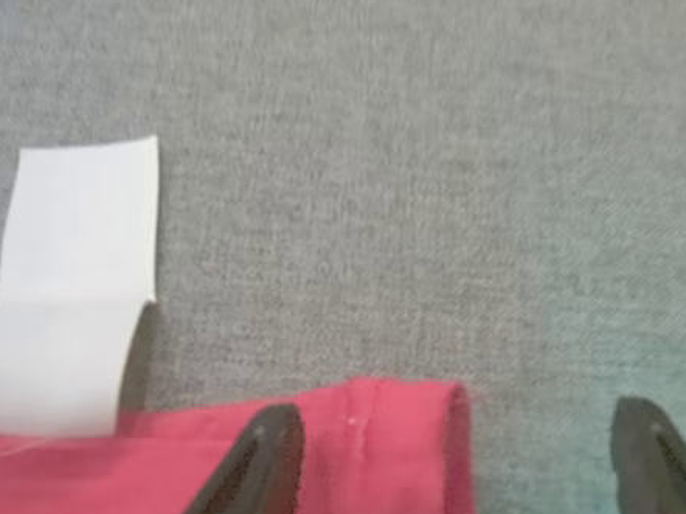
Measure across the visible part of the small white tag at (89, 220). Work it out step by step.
Actual size ≈ 2.6 cm
Edges: (6, 220), (157, 220)
Size in pixels = 157 − 6 = 151 px
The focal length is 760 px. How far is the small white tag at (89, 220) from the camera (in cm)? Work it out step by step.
Distance from the camera = focal length × actual size ÷ size in pixels = 760 × 2.6 ÷ 151 = 13.1 cm
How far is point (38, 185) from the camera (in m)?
0.13
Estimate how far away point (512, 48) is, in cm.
15.7
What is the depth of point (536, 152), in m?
0.14
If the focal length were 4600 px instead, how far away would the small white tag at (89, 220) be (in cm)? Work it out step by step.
Distance from the camera = focal length × actual size ÷ size in pixels = 4600 × 2.6 ÷ 151 = 79.2 cm
